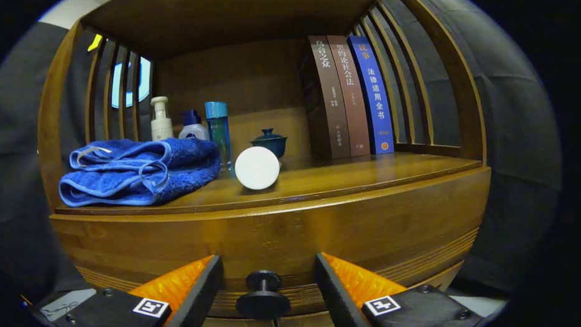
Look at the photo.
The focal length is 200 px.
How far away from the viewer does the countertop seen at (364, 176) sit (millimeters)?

From the lens, the countertop seen at (364, 176) is about 182 millimeters away.

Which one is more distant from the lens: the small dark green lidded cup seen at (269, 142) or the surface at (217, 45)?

Of the small dark green lidded cup seen at (269, 142) and the surface at (217, 45), the more remote from the camera is the surface at (217, 45).

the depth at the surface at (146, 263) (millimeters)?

In camera coordinates, the surface at (146, 263) has a depth of 120 millimeters.

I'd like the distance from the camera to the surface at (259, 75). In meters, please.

In camera coordinates, the surface at (259, 75) has a depth of 0.455 meters.

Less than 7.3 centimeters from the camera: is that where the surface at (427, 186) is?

No

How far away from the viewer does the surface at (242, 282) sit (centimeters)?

Looking through the camera, the surface at (242, 282) is about 13.0 centimeters away.

